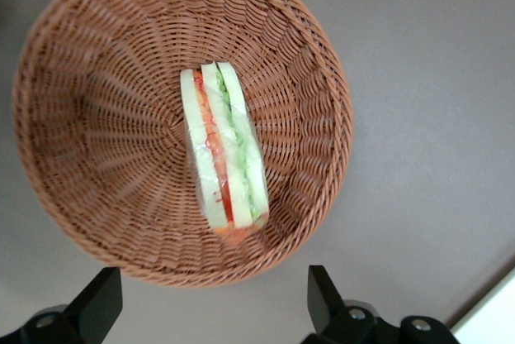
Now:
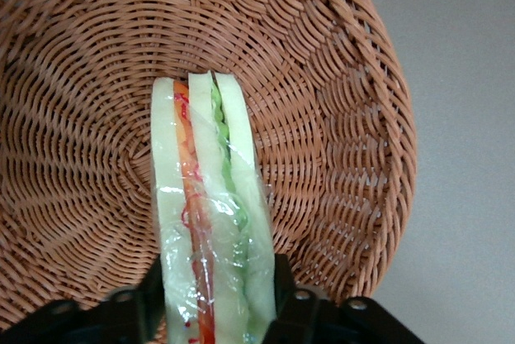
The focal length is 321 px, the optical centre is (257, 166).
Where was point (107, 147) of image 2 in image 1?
[154, 121]
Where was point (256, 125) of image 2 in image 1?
[248, 94]
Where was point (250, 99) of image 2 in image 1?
[242, 77]
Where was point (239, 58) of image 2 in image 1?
[232, 51]
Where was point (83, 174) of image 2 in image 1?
[140, 141]
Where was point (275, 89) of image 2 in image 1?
[258, 69]
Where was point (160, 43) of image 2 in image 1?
[181, 48]
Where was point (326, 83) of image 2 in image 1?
[291, 61]
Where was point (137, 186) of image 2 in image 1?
[175, 144]
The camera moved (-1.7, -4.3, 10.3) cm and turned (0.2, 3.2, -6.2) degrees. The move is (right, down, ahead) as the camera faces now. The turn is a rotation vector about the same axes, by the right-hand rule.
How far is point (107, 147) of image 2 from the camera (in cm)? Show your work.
Match in image 1: (154, 121)
Lens distortion: small
Corrected for the turn = (154, 121) rotated by (-0.2, -3.2, 6.2) degrees = (140, 109)
Parallax in y = 109 - 147 = -38 px
Pixels from centre = 109 - 166 = -57 px
Depth = (focal length · move down - pixels from centre · move ahead) / parallax = (321 · (-4.3) - (-57) · 10.3) / (-38) = (-1380.3 - (-587.1)) / (-38) = -793.2 / (-38) = 20.9 cm
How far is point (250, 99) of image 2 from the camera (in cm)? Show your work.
Match in image 1: (242, 77)
Lens distortion: small
Corrected for the turn = (242, 77) rotated by (-0.2, -3.2, 6.2) degrees = (234, 76)
Parallax in y = 76 - 99 = -23 px
Pixels from centre = 76 - 166 = -90 px
Depth = (focal length · move down - pixels from centre · move ahead) / parallax = (321 · (-4.3) - (-90) · 10.3) / (-23) = (-1380.3 - (-927)) / (-23) = -453.3 / (-23) = 19.7 cm
